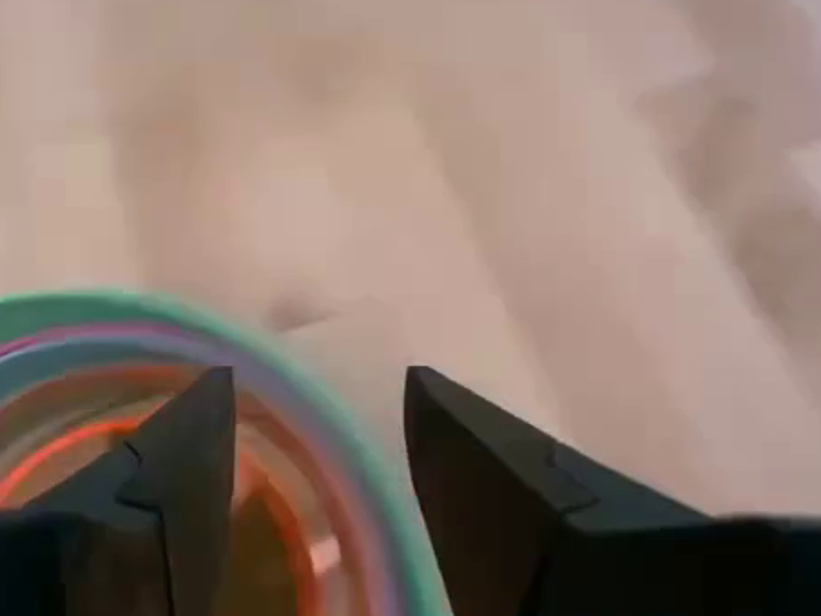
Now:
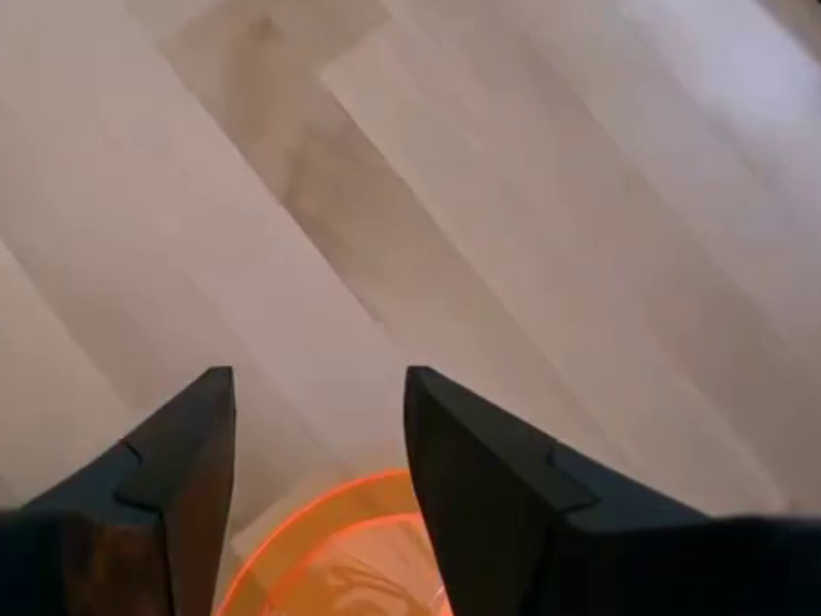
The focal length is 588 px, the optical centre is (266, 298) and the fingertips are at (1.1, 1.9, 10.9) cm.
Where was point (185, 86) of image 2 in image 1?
[660, 139]
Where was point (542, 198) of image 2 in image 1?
out of view
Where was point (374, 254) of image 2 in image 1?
[809, 324]
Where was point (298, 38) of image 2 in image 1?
[773, 121]
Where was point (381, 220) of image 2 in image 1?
out of view
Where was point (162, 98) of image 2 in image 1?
[627, 146]
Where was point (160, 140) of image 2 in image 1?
[618, 179]
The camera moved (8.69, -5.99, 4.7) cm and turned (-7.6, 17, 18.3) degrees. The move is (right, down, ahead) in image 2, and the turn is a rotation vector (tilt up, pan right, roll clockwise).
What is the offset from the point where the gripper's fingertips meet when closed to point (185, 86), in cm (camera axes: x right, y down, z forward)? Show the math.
Match in image 1: (660, 139)
Lens distortion: small
With the camera's turn undone = (660, 139) rotated by (7.6, -17, -18.3) degrees = (387, -5)
Shift in x = 387 - 185 = 202 px
Pixels from centre = 387 - 266 = 121 px
Depth = (focal length × move right - pixels from centre × move ahead) / shift = (588 × 8.69 - 121 × 4.7) / 202 = (5109.72 - 568.7) / 202 = 4541.02 / 202 = 22.5 cm
Right of the camera = (x - centre x) × depth / focal length = (185 - 266) × 22.5 / 588 = -3.1 cm
Down from the camera = (y - centre y) × depth / focal length = (86 - 298) × 22.5 / 588 = -8.1 cm
Offset = (right, down, depth) - fingertips = (-3.1, -8.1, 22.5) - (1.1, 1.9, 10.9) = (-4.2, -10.0, 11.6) cm
Would closing now pinch that exact spot? no
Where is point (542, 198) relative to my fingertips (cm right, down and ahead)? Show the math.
Match in image 1: out of view, so can't triangulate
Depth ≈ 23.7 cm
Right of the camera = (x - centre x) × depth / focal length = (542 - 266) × 23.7 / 588 = 11.1 cm
Down from the camera = (y - centre y) × depth / focal length = (198 - 298) × 23.7 / 588 = -4.0 cm
Offset = (right, down, depth) - fingertips = (11.1, -4.0, 23.7) - (1.1, 1.9, 10.9) = (10.0, -5.9, 12.8) cm
Would closing now pinch that exact spot? no
